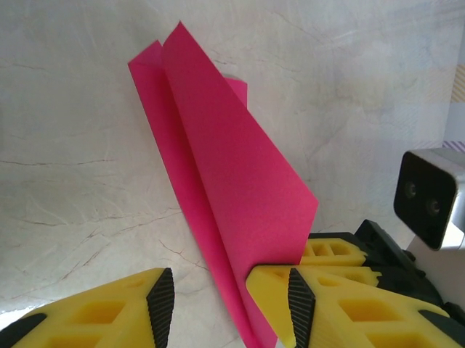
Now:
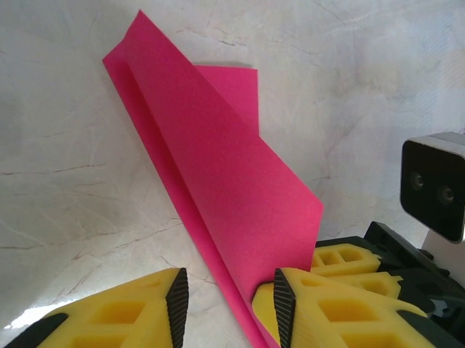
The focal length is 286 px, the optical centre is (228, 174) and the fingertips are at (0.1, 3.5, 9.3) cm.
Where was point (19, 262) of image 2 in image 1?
[46, 235]
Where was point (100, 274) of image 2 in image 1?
[109, 251]
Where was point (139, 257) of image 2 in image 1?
[141, 239]
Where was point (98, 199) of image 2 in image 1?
[110, 188]
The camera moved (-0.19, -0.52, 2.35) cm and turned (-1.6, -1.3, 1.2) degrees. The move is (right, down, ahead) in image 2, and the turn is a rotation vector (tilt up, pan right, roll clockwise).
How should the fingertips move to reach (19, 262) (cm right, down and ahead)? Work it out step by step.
Match in image 1: (46, 235)
Lens distortion: small
With the camera's turn undone = (46, 235) rotated by (1.6, 1.3, -1.2) degrees = (57, 230)
Disparity in x = 57 − 19 = 38 px
Pixels from centre = 57 − 228 = -171 px
Depth = (focal length × move right − pixels from centre × move ahead) ÷ disparity = (286 × (-0.19) − (-171) × 2.35) ÷ 38 = (-54.34 − (-401.85)) ÷ 38 = 347.51 ÷ 38 = 9.1 cm
Right of the camera = (x − centre x) × depth ÷ focal length = (19 − 228) × 9.1 ÷ 286 = -6.6 cm
Down from the camera = (y − centre y) × depth ÷ focal length = (262 − 174) × 9.1 ÷ 286 = 2.8 cm
From the fingertips = (right, down, depth) − fingertips = (-6.6, 2.8, 9.1) − (0.1, 3.5, 9.3) = (-6.7, -0.7, -0.2) cm
Between the fingers? no
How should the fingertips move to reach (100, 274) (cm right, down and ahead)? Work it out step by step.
Match in image 1: (109, 251)
Lens distortion: small
With the camera's turn undone = (109, 251) rotated by (1.6, 1.3, -1.2) degrees = (119, 244)
Disparity in y = 244 − 274 = -30 px
Pixels from centre = 244 − 174 = 70 px
Depth = (focal length × move down − pixels from centre × move ahead) ÷ disparity = (286 × (-0.52) − 70 × 2.35) ÷ (-30) = (-148.72 − 164.5) ÷ (-30) = -313.22 ÷ (-30) = 10.4 cm
Right of the camera = (x − centre x) × depth ÷ focal length = (100 − 228) × 10.4 ÷ 286 = -4.7 cm
Down from the camera = (y − centre y) × depth ÷ focal length = (274 − 174) × 10.4 ÷ 286 = 3.6 cm
From the fingertips = (right, down, depth) − fingertips = (-4.7, 3.6, 10.4) − (0.1, 3.5, 9.3) = (-4.8, 0.1, 1.1) cm
Between the fingers? maybe
